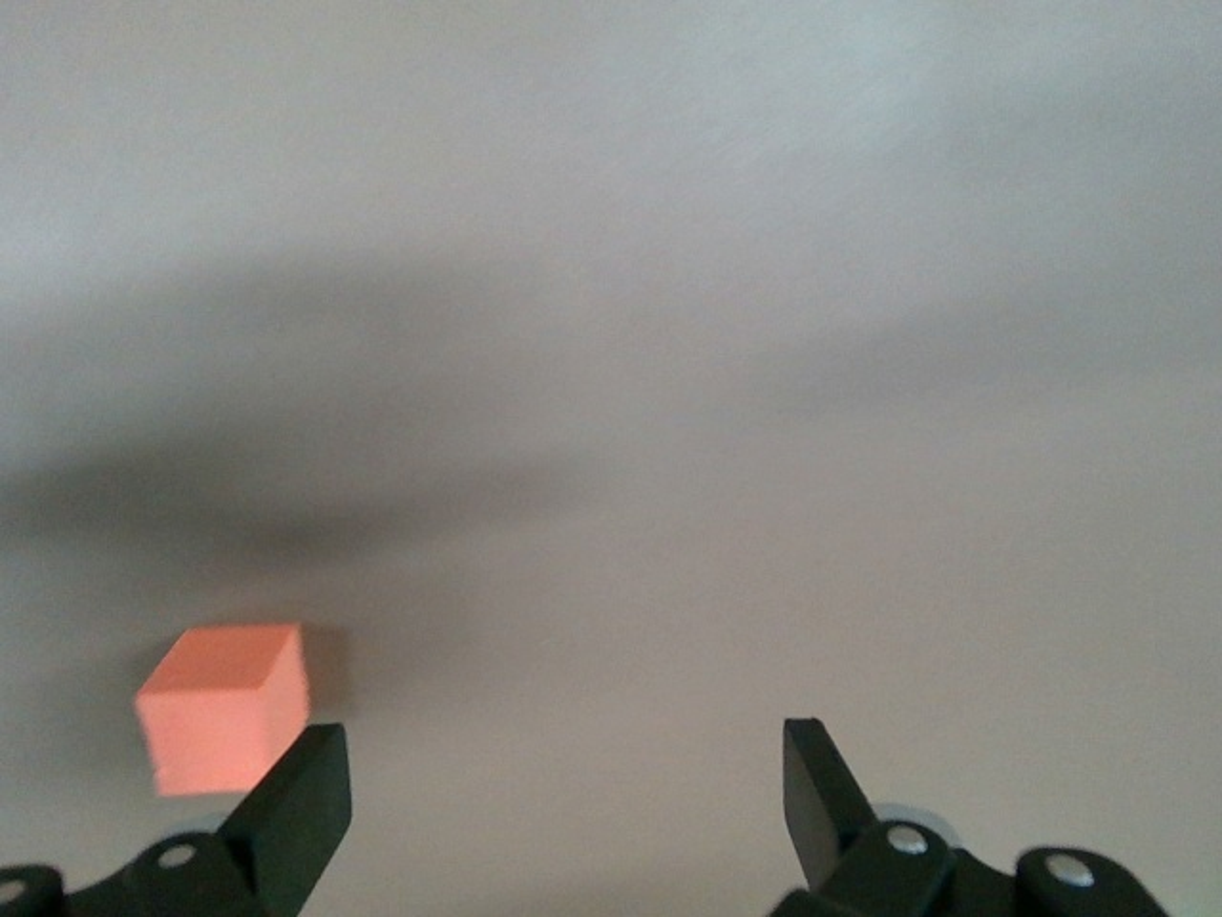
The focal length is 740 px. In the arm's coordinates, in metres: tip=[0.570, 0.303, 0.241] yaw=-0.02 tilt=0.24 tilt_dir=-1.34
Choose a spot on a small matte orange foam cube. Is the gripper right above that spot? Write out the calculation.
Small matte orange foam cube: pixel (222, 705)
Spot straight below the gripper: (562, 416)
Offset right in the image ≈ -0.171 m
Offset up in the image ≈ -0.122 m
Image right, in the arm's axes = (cos(yaw), sin(yaw)) = (cos(-0.02), sin(-0.02)) = (1.000, -0.020)
Image up, in the arm's axes = (-sin(yaw), cos(yaw)) = (0.020, 1.000)
Move = offset right · image right + offset up · image up = -0.171 · (1.000, -0.020) + (-0.122) · (0.020, 1.000) = (-0.173, -0.119) m
New position = tip + move = (0.570, 0.303) + (-0.173, -0.119) = (0.397, 0.184) m
Distance to move = √((-0.173)² + (-0.119)²) = 0.210 m
Lined up (within 0.02 m)? 0.210 ≥ 0.02, so no
